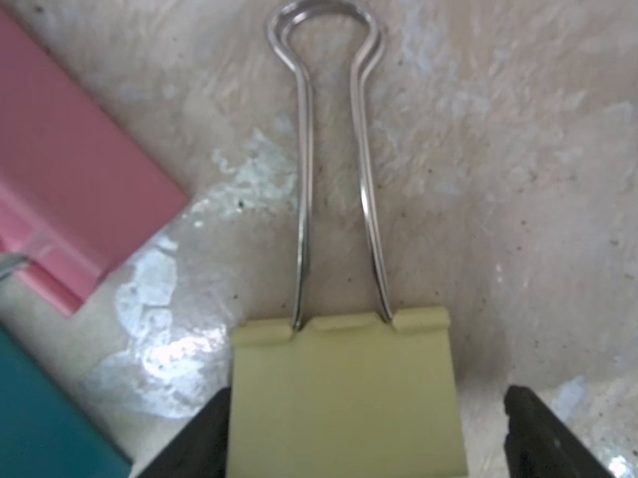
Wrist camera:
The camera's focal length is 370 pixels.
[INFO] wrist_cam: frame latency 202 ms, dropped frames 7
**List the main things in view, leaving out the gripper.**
yellow binder clip, pink binder clip, teal object

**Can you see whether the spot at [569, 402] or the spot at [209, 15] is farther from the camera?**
The spot at [569, 402].

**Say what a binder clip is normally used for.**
It is used to hold sheets of paper together.

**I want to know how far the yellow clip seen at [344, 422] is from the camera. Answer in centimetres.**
About 8.4 centimetres.

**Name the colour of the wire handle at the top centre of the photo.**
silver

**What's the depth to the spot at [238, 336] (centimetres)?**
About 9.4 centimetres.

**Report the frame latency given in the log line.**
202 ms

